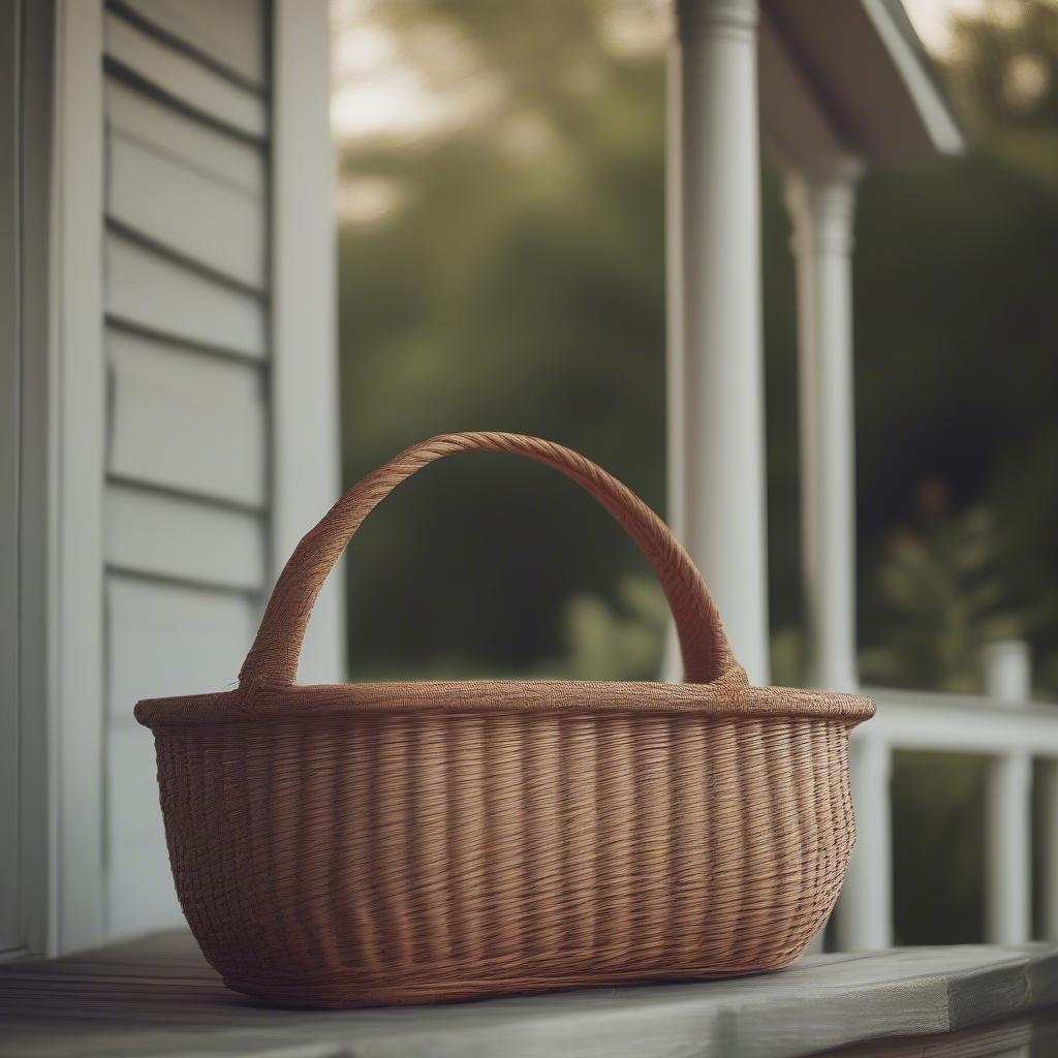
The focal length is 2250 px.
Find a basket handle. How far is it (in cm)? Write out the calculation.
Position in the image: (569, 463)
Edge pixels: (290, 560), (692, 564)
Apparent span = sqrt((692 - 290)^2 + (564 - 560)^2) = 402 px
Physical span: about 25.3 cm
Distance from the camera = focal length * physical span / apparent span = 2250 * 25.3 / 402 = 141.6 cm
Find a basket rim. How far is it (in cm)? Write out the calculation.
Position in the image: (494, 701)
Edge pixels: (134, 711), (870, 701)
Apparent span = sqrt((870 - 134)^2 + (711 - 701)^2) = 736 px
Physical span: about 43.9 cm
Distance from the camera = focal length * physical span / apparent span = 2250 * 43.9 / 736 = 134.2 cm
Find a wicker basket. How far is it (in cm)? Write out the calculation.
Position in the image: (500, 804)
Edge pixels: (162, 804), (849, 799)
Apparent span = sqrt((849 - 162)^2 + (804 - 799)^2) = 687 px
Physical span: about 41.8 cm
Distance from the camera = focal length * physical span / apparent span = 2250 * 41.8 / 687 = 136.9 cm
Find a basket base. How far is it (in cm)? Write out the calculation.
Position in the image: (457, 986)
Edge pixels: (228, 986), (791, 961)
Apparent span = sqrt((791 - 228)^2 + (986 - 961)^2) = 564 px
Physical span: about 34.5 cm
Distance from the camera = focal length * physical span / apparent span = 2250 * 34.5 / 564 = 137.6 cm
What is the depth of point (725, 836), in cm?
140.6
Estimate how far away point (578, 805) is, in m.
1.36
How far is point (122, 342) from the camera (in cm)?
188.2
